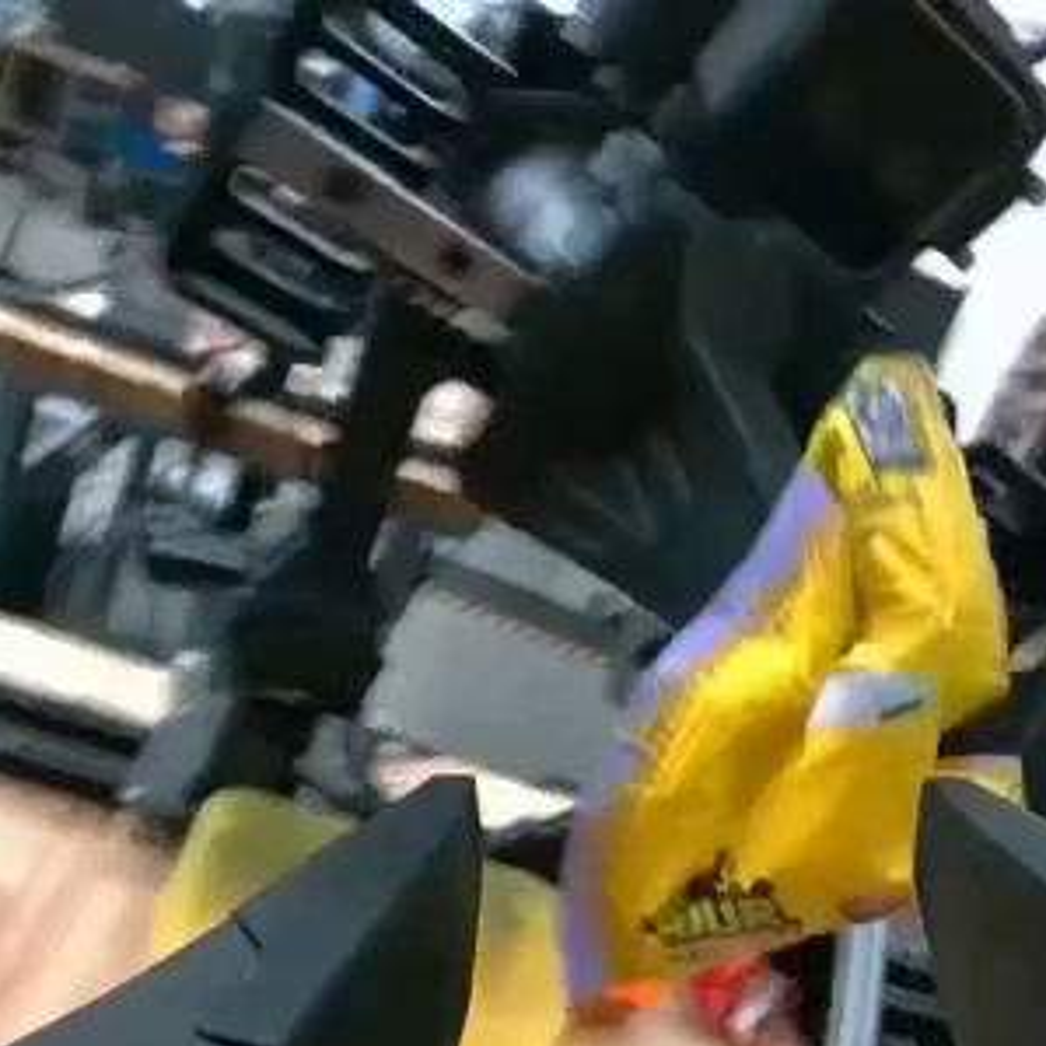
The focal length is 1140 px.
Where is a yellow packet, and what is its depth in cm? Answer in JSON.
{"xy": [736, 855], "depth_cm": 13.7}
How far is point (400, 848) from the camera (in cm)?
8.6
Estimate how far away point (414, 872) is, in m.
0.08
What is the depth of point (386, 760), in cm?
79.5
